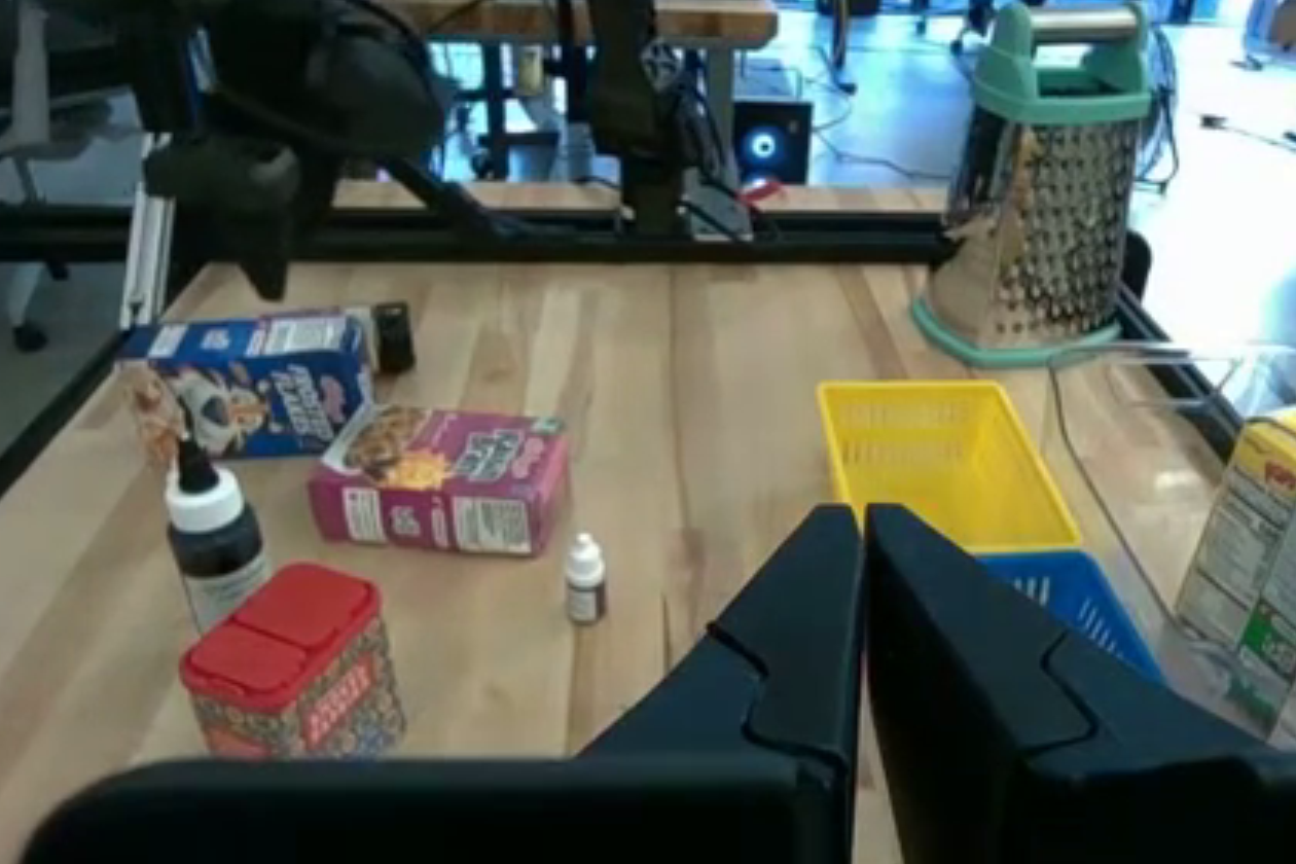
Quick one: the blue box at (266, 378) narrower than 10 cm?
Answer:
Yes
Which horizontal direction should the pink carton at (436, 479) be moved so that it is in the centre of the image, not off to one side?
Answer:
Right
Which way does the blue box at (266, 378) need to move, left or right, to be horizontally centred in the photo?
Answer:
Right
